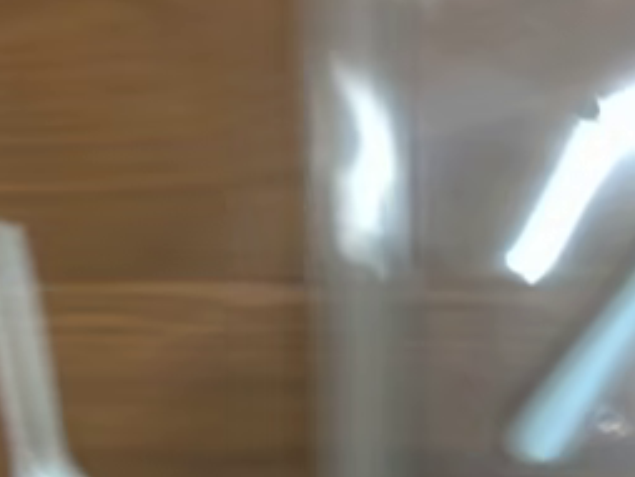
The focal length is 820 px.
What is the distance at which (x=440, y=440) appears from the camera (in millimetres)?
328

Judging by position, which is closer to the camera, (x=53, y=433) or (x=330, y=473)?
(x=330, y=473)

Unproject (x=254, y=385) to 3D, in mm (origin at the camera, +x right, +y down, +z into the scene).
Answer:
(-26, 62, 345)

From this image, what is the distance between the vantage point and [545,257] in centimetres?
32.2

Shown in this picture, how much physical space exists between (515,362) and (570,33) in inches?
5.27

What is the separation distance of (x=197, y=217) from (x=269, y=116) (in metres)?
0.052

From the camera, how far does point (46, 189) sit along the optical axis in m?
0.365

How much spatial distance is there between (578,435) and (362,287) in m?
0.106

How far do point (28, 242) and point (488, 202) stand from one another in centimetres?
19.9

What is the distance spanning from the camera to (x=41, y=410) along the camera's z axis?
1.191ft

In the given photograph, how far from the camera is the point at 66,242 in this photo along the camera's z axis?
14.29 inches

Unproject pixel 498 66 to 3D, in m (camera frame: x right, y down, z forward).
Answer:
(0.074, -0.069, 0.327)

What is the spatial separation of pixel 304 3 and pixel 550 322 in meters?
0.166

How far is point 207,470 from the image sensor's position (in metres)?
0.348

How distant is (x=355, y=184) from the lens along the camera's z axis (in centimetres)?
33.8

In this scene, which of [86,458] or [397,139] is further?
[86,458]

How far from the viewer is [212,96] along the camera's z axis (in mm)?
351

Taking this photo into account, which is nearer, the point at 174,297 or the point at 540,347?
the point at 540,347

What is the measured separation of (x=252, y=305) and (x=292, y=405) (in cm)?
4.5

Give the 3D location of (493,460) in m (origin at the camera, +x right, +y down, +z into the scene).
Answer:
(0.072, 0.090, 0.324)

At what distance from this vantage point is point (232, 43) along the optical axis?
13.79 inches
